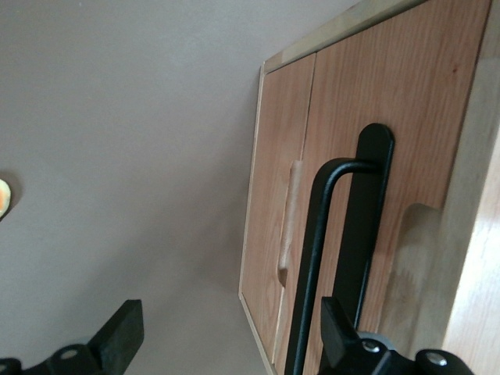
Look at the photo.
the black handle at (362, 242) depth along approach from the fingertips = 0.014 m
